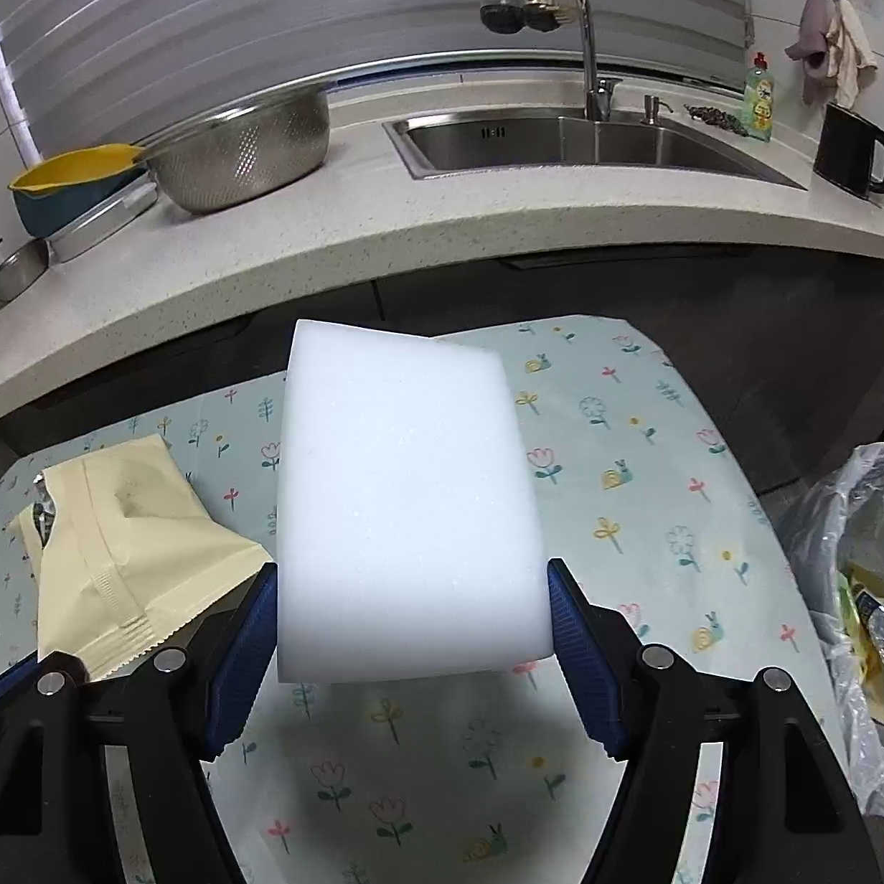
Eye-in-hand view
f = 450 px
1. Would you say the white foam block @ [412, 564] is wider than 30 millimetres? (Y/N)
Y
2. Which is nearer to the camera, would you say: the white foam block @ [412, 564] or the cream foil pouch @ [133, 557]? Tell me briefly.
The white foam block is the nearer one.
